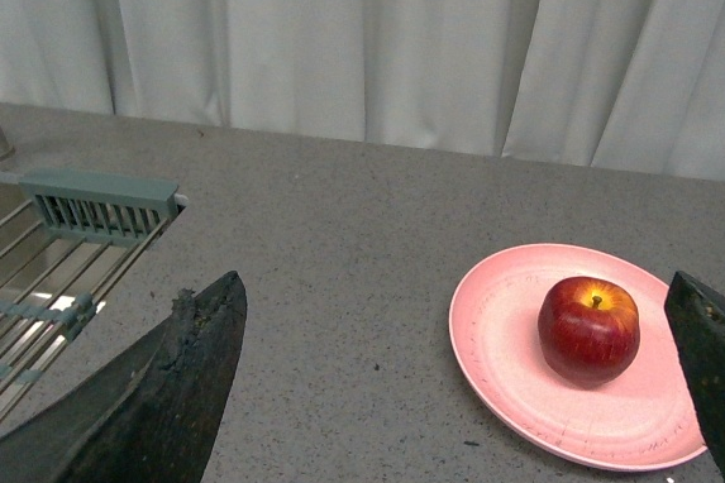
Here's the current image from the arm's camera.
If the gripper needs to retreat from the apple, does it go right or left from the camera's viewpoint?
left
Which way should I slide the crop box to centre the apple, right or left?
right
